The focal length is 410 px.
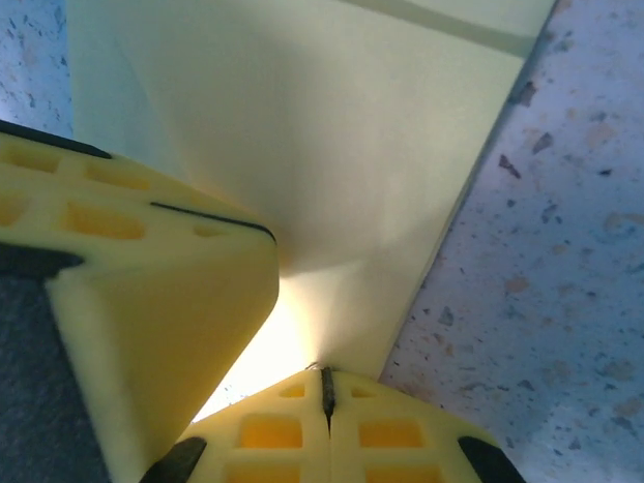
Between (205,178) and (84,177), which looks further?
(205,178)

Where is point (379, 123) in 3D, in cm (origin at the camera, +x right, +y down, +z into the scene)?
(0.9, -1.9, 6.7)

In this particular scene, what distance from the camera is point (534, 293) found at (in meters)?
0.064

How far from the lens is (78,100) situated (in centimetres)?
10.0

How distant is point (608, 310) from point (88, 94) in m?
0.116

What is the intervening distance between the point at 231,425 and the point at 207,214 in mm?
35

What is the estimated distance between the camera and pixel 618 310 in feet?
0.196

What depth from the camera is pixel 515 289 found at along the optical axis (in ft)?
0.216

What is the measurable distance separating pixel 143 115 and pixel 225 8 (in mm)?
32

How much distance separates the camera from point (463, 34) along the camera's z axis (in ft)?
0.186

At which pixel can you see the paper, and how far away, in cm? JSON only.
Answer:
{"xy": [334, 146], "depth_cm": 7.2}

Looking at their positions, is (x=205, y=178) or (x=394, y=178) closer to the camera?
(x=394, y=178)

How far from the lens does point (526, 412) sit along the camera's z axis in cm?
7.2

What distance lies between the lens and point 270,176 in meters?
0.081

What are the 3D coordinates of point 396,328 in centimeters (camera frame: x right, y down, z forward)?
(1.4, 1.7, 7.9)

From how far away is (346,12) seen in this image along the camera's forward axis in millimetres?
63

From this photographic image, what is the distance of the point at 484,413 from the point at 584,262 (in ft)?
0.116
